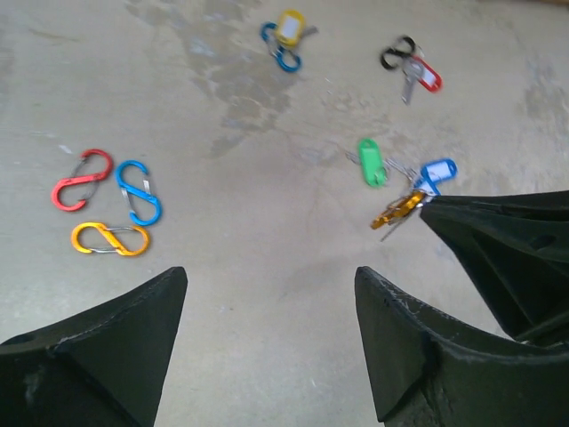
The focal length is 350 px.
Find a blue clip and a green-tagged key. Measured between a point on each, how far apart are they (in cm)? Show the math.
Blue clip: pixel (279, 55), depth ≈ 31.7 cm
Green-tagged key: pixel (370, 155), depth ≈ 33.3 cm
Gap across the image ≈ 12.5 cm
Depth gap = 33.3 - 31.7 = 1.6 cm
Distance = √(gap across the image² + depth gap²) = √(12.5² + 1.6²) = 12.6 cm
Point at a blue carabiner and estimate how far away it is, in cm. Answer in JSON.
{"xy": [127, 189], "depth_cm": 25.9}
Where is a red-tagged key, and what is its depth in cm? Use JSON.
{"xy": [431, 80], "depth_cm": 37.6}
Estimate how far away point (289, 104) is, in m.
0.319
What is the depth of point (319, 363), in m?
0.291
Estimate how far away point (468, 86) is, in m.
0.396
